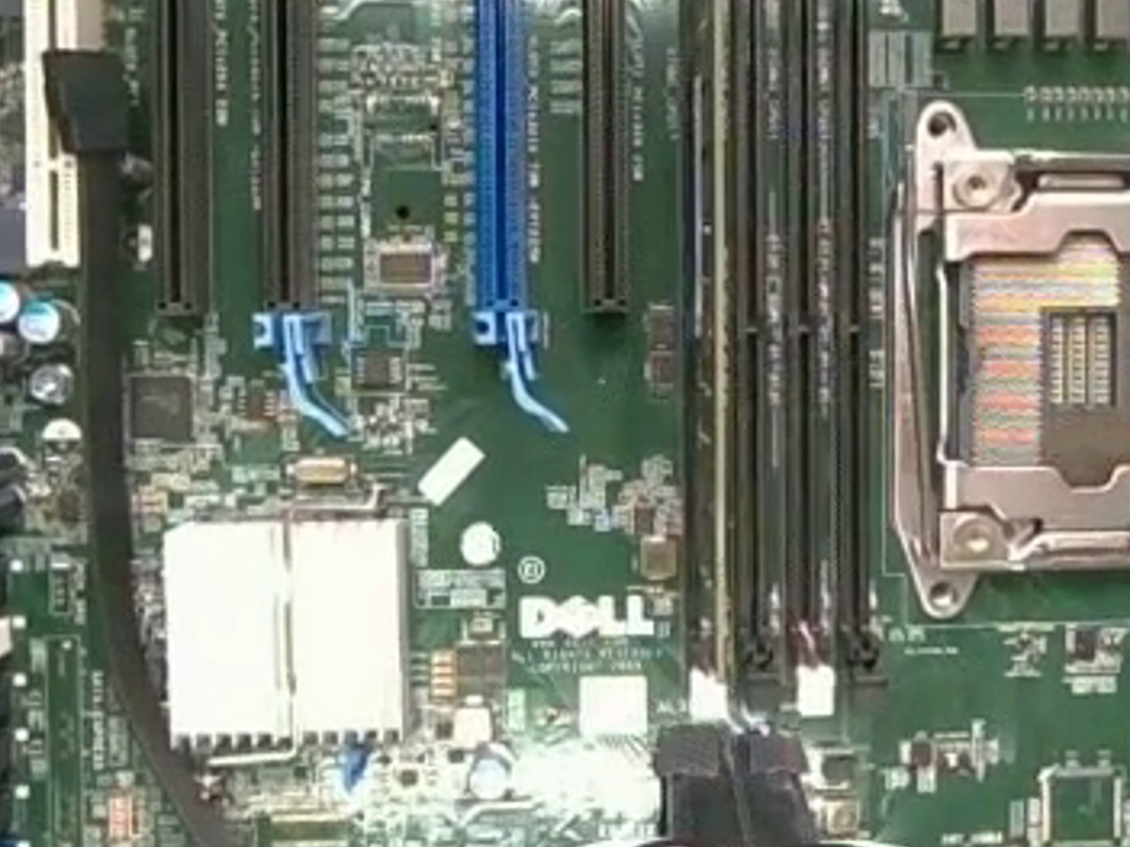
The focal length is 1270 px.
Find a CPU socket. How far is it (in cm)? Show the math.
Location: (1070, 291)
Endpoints: (1072, 153), (1081, 568)
Span in pixels = sqrt((1081 - 1072)^2 + (568 - 153)^2) = 415 px
True span ≈ 8.4 cm
Distance from the camera = focal length * true span / span in pixels = 1270 * 8.4 / 415 = 25.7 cm
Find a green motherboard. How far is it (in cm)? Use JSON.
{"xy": [1118, 719], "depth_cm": 26.1}
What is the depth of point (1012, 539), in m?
0.255
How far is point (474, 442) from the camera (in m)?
0.251
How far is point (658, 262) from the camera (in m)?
0.253
